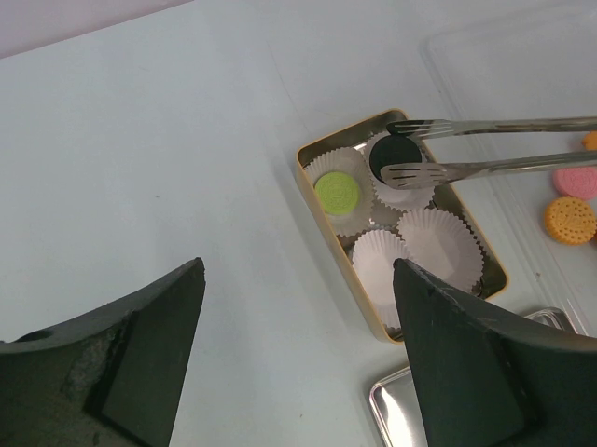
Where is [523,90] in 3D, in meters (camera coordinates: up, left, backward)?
(0.153, -0.250, -0.405)

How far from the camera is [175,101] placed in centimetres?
40.9

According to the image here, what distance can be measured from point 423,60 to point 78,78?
0.401m

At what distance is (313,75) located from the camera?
1.366 ft

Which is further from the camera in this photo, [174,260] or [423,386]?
[174,260]

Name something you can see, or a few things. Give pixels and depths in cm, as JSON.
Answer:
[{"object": "yellow tin", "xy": [312, 191], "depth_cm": 32.9}, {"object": "black cookie", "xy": [394, 156], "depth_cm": 33.1}, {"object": "green cookie", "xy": [337, 192], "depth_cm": 35.9}]

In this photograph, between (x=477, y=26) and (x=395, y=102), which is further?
(x=477, y=26)

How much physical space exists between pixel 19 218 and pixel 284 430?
0.335 metres

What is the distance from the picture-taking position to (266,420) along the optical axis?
1.023 feet

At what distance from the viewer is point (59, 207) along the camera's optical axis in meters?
0.373

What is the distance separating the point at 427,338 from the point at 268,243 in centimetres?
26.0

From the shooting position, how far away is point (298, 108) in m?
0.404

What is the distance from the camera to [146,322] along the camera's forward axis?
0.095 m

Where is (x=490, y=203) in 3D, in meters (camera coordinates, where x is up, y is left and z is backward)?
(0.023, -0.191, -0.367)

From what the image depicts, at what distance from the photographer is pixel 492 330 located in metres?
0.077

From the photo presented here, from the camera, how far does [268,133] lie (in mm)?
395

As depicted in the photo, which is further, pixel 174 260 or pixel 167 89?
pixel 167 89

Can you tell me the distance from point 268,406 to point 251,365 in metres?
0.037
